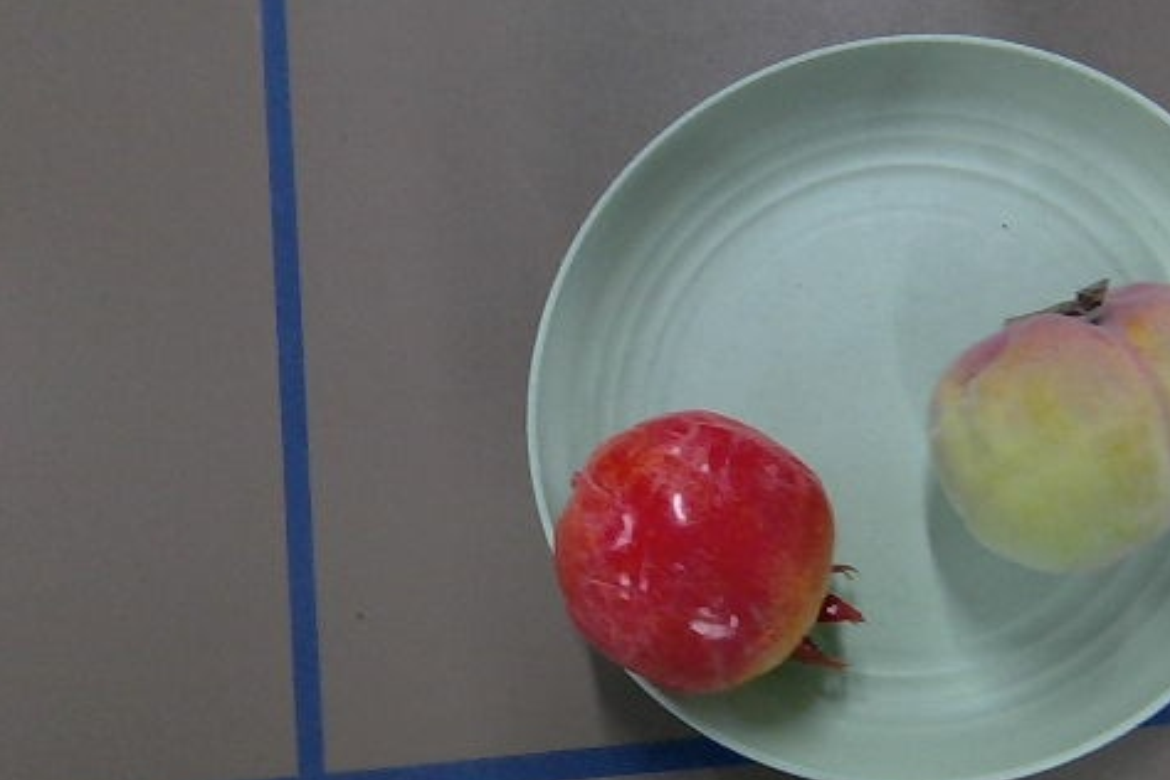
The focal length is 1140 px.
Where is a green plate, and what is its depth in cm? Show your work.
Position in the image: (788, 267)
Edge pixels: (728, 90), (1125, 732)
Apparent size = sqrt((1125 - 728)**2 + (732 - 90)**2) = 755 px
Actual size ~ 22.6 cm
Distance from the camera = focal length * actual size / apparent size = 1140 * 22.6 / 755 = 34.1 cm
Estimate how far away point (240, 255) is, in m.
0.419
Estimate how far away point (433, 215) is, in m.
0.406
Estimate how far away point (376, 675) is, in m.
0.393
